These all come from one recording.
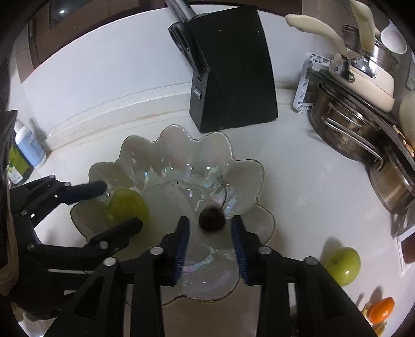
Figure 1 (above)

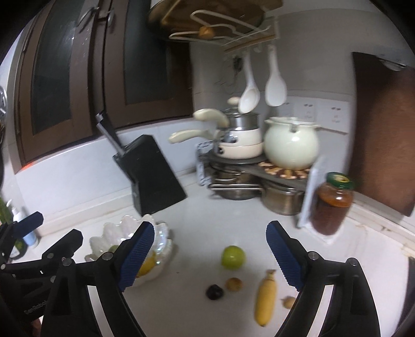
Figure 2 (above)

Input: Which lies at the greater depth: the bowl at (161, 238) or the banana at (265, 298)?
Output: The bowl.
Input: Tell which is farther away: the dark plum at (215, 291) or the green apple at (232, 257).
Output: The green apple.
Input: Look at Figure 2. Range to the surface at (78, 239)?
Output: Roughly 0.104 m.
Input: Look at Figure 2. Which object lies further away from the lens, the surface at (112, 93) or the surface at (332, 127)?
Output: The surface at (112, 93).
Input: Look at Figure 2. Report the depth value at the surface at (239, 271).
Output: Roughly 0.274 m.
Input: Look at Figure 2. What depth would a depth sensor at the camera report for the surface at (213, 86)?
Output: Roughly 0.555 m.
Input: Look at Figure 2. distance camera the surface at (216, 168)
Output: Roughly 0.509 m.
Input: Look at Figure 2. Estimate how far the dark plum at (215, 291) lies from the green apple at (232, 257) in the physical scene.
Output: Roughly 0.075 m.
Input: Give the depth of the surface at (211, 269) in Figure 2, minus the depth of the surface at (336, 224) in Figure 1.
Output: 0.116 m.
